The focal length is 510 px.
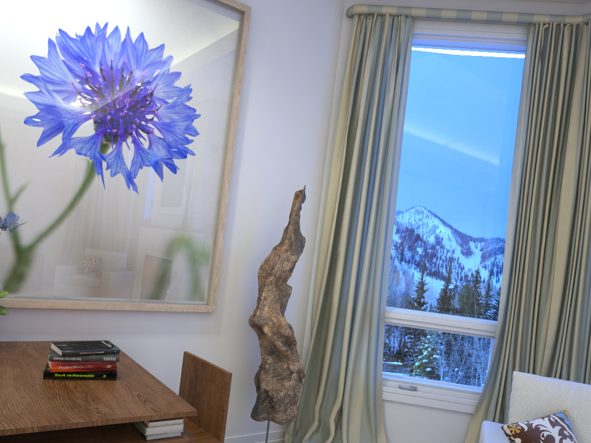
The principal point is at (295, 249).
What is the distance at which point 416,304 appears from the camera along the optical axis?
2.79 metres

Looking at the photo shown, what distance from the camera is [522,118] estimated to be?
8.58 feet

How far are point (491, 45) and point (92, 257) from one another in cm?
227

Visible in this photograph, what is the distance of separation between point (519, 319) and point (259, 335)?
133 centimetres

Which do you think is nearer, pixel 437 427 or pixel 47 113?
pixel 47 113

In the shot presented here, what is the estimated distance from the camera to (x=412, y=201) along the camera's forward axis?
2.80m

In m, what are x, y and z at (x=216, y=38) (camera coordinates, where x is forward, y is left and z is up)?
(2.36, 0.36, 0.97)

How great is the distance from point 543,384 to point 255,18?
6.78 ft

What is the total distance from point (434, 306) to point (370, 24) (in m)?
1.55

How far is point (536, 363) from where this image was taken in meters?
2.56

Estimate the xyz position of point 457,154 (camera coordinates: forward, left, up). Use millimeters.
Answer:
(2766, -879, 509)

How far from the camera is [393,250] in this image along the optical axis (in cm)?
281

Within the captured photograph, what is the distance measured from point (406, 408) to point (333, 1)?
87.0 inches

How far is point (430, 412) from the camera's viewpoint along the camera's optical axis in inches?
106

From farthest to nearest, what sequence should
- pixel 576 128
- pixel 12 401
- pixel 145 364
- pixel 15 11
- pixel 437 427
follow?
pixel 437 427
pixel 576 128
pixel 145 364
pixel 15 11
pixel 12 401

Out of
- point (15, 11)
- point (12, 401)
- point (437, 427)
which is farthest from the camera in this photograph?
point (437, 427)

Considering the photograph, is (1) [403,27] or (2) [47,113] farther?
(1) [403,27]

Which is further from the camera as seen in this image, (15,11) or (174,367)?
(174,367)

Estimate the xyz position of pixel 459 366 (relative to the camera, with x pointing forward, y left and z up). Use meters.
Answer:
(2.70, -0.87, -0.62)

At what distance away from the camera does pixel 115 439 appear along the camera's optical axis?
1363mm

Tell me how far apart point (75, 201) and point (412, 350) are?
1812 millimetres

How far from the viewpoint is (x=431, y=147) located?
279 centimetres

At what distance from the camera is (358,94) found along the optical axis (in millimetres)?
2722
